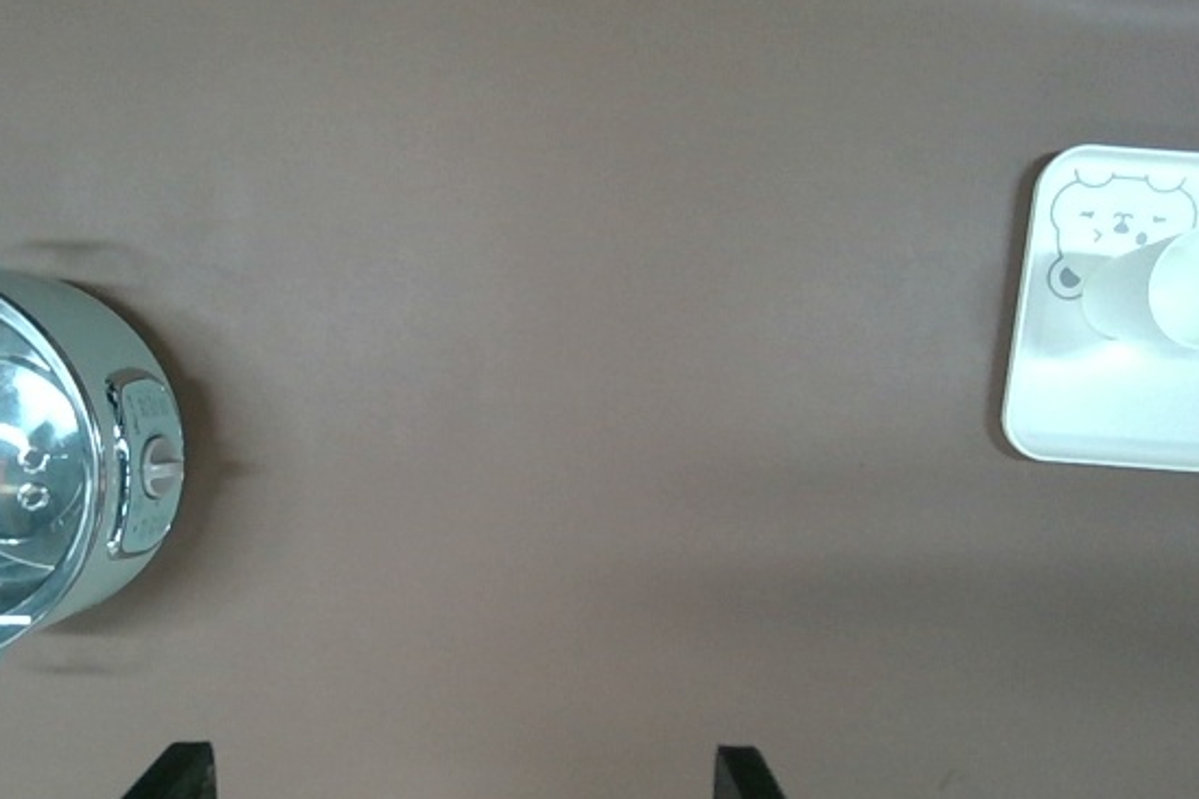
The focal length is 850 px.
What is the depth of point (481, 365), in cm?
61.8
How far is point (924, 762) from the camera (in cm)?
64.9
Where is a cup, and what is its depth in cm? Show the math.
Position in the image: (1149, 297)
Opposite edges: (1145, 247), (1145, 341)
Size in pixels = 341 - 247 = 94 px
Physical size: about 5.9 cm
Depth = focal length * physical size / size in pixels = 850 * 5.9 / 94 = 53.4 cm
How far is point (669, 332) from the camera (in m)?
0.61
